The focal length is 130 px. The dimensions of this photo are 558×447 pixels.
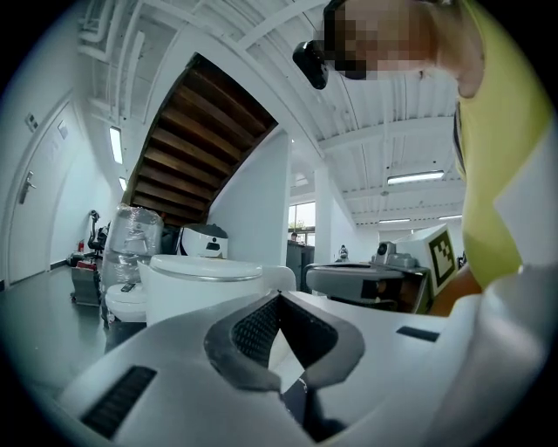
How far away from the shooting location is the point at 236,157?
1.674 m

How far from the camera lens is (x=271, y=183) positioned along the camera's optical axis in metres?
1.479

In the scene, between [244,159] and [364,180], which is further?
[364,180]

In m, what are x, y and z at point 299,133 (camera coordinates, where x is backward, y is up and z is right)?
(-1.496, 1.197, 0.268)

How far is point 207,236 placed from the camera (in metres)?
1.332

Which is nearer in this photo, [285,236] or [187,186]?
[285,236]

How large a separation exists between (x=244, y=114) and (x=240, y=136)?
0.912ft

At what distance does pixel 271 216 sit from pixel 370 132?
1.812m

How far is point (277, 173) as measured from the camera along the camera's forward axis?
1.462m

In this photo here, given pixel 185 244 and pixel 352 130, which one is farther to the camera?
pixel 352 130

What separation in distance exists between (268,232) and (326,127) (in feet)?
5.639

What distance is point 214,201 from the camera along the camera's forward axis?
2.214 m

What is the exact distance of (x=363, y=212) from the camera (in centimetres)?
446.9

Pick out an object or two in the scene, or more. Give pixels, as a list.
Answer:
- kettle (196, 284)

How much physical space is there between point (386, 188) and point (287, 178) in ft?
8.522

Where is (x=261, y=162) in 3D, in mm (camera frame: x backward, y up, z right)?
(-1673, 845, -226)

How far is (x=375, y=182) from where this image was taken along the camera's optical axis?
2.644 metres

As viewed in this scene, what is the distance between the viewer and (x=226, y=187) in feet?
6.828
